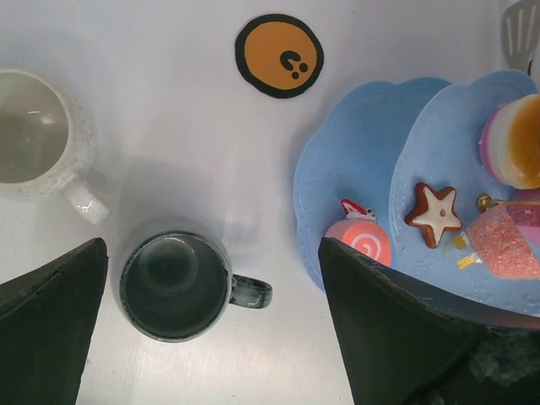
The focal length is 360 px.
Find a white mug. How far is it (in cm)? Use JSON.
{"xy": [17, 128], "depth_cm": 29.9}
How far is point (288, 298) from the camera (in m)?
0.367
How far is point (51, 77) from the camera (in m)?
0.313
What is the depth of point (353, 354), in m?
0.114
